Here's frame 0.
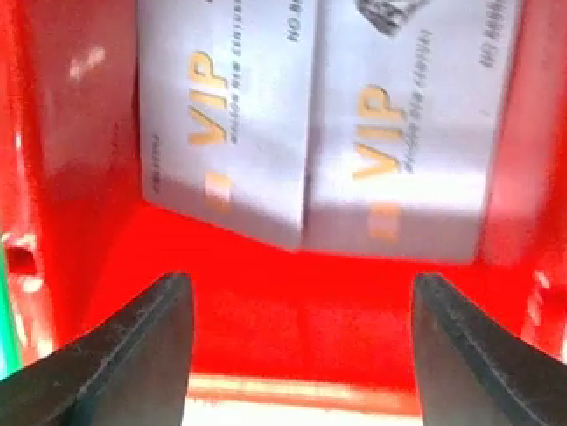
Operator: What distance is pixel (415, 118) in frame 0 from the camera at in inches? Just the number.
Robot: 7.6
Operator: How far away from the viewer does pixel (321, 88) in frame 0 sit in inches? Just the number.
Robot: 7.6
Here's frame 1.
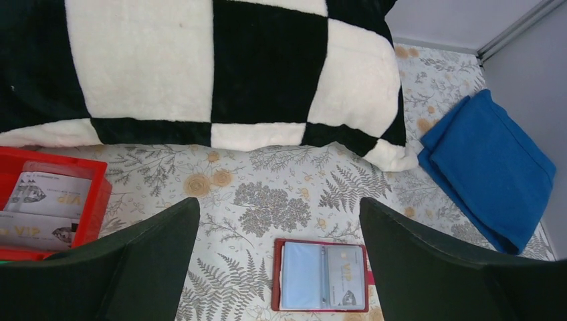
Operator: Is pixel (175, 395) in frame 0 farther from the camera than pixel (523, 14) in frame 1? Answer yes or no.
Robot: no
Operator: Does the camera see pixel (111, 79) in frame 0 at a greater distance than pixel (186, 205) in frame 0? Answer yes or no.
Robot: no
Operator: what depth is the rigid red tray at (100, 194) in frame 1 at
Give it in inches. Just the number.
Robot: 13.9
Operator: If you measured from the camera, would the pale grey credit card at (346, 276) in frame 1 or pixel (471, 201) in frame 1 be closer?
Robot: pale grey credit card at (346, 276) in frame 1
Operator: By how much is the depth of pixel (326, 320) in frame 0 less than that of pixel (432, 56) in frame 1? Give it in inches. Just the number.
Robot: 21.1
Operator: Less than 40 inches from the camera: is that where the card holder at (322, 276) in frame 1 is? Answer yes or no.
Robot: yes
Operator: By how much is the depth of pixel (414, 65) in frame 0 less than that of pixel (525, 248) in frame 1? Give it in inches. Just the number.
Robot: 15.8
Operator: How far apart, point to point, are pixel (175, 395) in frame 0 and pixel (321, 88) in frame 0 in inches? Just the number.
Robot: 3.7
